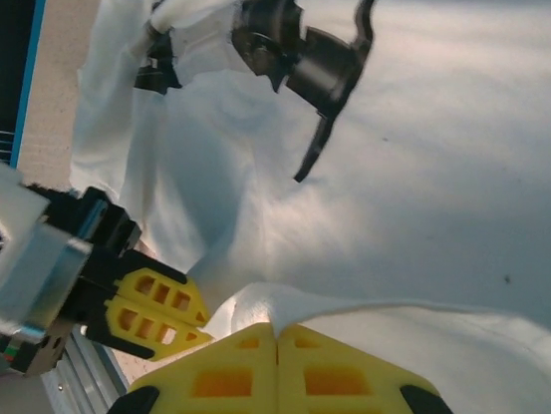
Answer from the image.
[request] what depth is the shirt at (450, 185) at
Answer in m. Just the number.
[reply] 0.176
[request] Check: pixel (490, 317) nearer than 0.4 meters to camera? True or false?
[reply] True
[request] Tell me if pixel (405, 274) is farther away than pixel (337, 345). True or false?
[reply] True
[request] Verify: pixel (166, 234) has smaller depth from the camera than pixel (339, 148). True or false?
[reply] False
[request] Quick one: depth of pixel (373, 95) (m)? Just the number.
[reply] 0.202
